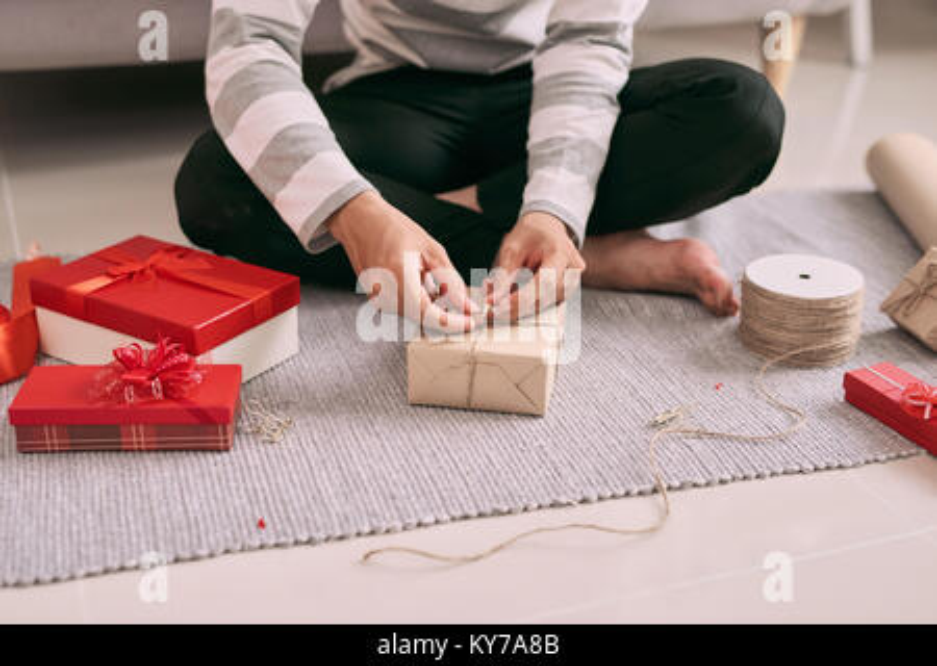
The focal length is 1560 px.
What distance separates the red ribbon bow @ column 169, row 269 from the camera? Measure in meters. 1.745 m
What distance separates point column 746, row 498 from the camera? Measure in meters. 1.549 m
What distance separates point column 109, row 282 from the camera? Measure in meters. 1.724 m
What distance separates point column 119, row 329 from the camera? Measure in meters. 1.693 m
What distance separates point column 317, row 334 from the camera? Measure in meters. 1.855 m
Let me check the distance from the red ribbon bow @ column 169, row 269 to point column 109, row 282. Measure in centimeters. 6.8 cm
